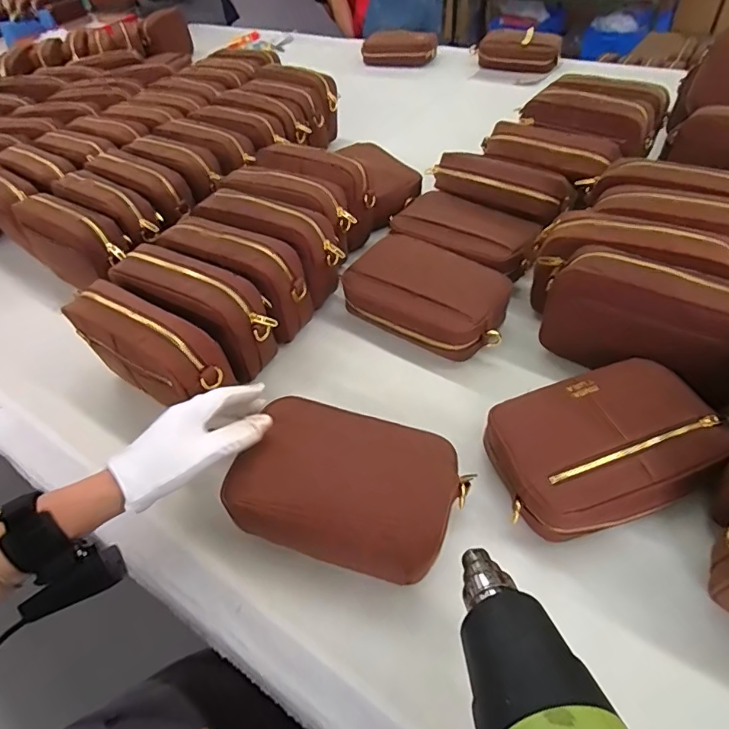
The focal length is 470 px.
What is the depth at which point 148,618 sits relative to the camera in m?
0.96

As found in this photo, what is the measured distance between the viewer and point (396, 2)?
1.58 meters

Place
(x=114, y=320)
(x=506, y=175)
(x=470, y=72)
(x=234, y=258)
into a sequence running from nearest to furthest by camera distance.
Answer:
(x=114, y=320), (x=234, y=258), (x=506, y=175), (x=470, y=72)

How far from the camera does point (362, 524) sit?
0.39 m

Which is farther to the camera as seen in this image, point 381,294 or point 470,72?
point 470,72

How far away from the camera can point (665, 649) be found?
353 millimetres

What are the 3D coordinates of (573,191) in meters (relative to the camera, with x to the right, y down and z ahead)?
(0.275, -0.228, 0.617)

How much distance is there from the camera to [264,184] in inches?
24.41

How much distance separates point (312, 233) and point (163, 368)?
0.789 feet

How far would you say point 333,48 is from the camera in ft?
4.42

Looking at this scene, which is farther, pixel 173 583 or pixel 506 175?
pixel 506 175

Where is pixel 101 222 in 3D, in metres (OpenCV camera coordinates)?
(-0.344, -0.186, 0.615)

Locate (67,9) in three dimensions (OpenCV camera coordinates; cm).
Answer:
(-104.1, -124.7, 164.8)

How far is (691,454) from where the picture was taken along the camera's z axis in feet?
1.28

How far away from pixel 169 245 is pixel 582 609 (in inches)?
21.85

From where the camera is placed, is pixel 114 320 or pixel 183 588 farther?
pixel 114 320

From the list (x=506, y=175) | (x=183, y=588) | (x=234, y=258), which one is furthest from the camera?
(x=506, y=175)

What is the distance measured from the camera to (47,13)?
5.419 ft

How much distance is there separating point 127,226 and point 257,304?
27.6cm

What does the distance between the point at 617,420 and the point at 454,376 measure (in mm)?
178

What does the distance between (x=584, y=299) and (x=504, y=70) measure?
3.102 feet

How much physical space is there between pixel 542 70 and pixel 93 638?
5.141 ft

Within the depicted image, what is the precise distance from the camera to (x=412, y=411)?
523 mm
